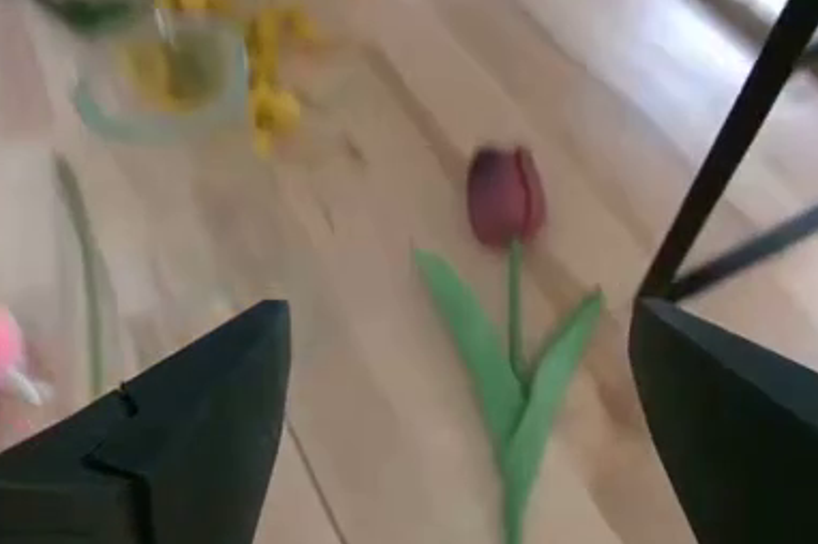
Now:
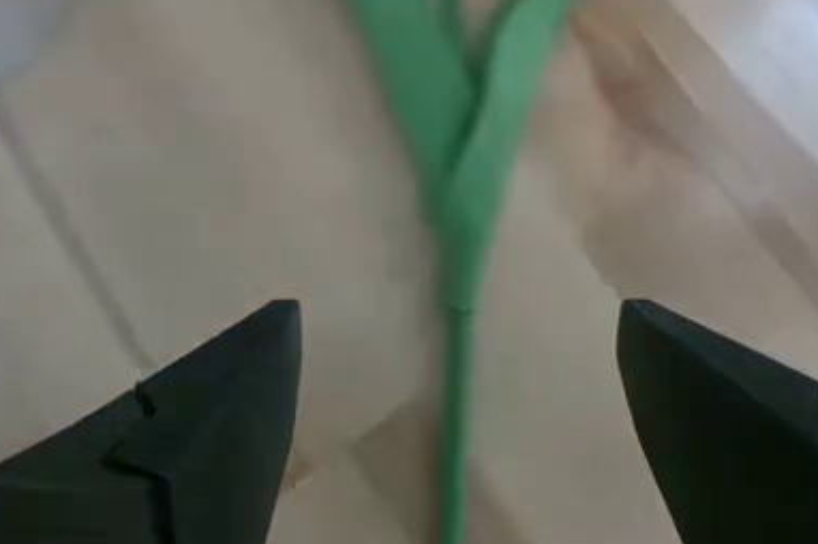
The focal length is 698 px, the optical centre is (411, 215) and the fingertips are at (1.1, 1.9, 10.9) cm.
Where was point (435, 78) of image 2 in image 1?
[504, 387]
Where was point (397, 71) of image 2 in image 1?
[483, 383]
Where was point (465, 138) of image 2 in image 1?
[519, 421]
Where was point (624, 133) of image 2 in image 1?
[614, 427]
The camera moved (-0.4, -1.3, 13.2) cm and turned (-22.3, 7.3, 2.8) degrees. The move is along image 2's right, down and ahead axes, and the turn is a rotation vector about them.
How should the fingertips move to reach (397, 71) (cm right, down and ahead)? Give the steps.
In image 1: (483, 383)
Lens distortion: small
Corrected for the turn = (483, 383) rotated by (22.3, -7.3, -2.8) degrees = (394, 105)
Parallax in y = 105 − 71 = 34 px
Pixels from centre = 105 − 215 = -110 px
Depth = (focal length × move down − pixels from centre × move ahead) ÷ parallax = (698 × (-1.3) − (-110) × 13.2) ÷ 34 = (-907.4 − (-1452)) ÷ 34 = 544.6 ÷ 34 = 16.0 cm
Right of the camera = (x − centre x) × depth ÷ focal length = (397 − 411) × 16.0 ÷ 698 = -0.3 cm
Down from the camera = (y − centre y) × depth ÷ focal length = (71 − 215) × 16.0 ÷ 698 = -3.3 cm
From the fingertips = (right, down, depth) − fingertips = (-0.3, -3.3, 16.0) − (1.1, 1.9, 10.9) = (-1.4, -5.2, 5.1) cm
Would closing now pinch that exact spot? no
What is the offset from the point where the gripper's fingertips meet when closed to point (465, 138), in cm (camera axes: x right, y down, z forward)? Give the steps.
In image 1: (519, 421)
Lens distortion: small
Corrected for the turn = (519, 421) rotated by (22.3, -7.3, -2.8) degrees = (429, 139)
Parallax in x = 429 − 465 = -36 px
Pixels from centre = 429 − 411 = 18 px
Depth = (focal length × move right − pixels from centre × move ahead) ÷ parallax = (698 × (-0.4) − 18 × 13.2) ÷ (-36) = (-279.2 − 237.6) ÷ (-36) = -516.8 ÷ (-36) = 14.4 cm
Right of the camera = (x − centre x) × depth ÷ focal length = (465 − 411) × 14.4 ÷ 698 = 1.1 cm
Down from the camera = (y − centre y) × depth ÷ focal length = (138 − 215) × 14.4 ÷ 698 = -1.6 cm
From the fingertips = (right, down, depth) − fingertips = (1.1, -1.6, 14.4) − (1.1, 1.9, 10.9) = (0.0, -3.5, 3.5) cm
Would closing now pinch that exact spot? no
